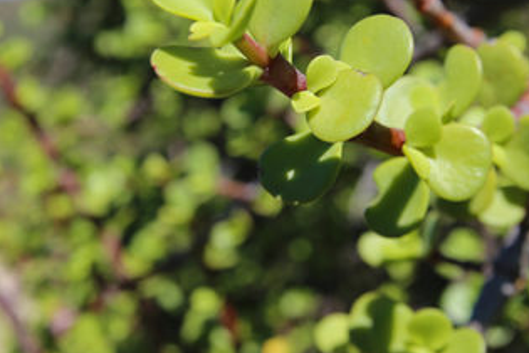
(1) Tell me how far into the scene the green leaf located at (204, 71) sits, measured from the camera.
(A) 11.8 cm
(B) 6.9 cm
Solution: (A)
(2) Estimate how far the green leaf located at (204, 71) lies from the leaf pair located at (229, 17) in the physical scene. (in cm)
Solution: 0.9 cm
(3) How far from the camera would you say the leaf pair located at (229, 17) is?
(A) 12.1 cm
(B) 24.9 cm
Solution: (A)
